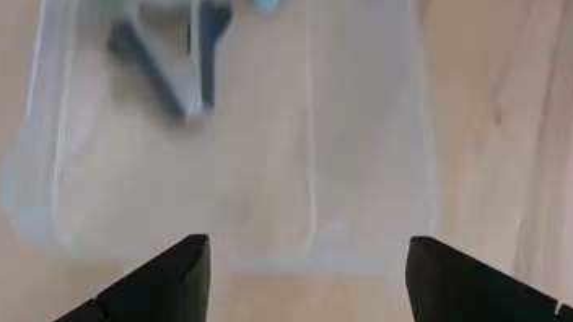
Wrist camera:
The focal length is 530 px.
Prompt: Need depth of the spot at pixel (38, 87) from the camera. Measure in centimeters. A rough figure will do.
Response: It's 23 centimeters away.

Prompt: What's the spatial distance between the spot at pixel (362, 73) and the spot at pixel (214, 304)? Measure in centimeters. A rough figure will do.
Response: Roughly 15 centimeters.

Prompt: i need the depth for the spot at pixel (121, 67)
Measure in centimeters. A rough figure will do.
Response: It's 25 centimeters away.

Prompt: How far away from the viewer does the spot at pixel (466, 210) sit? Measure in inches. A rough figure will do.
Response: The depth is 12 inches.

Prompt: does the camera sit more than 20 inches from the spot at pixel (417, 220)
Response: Nope

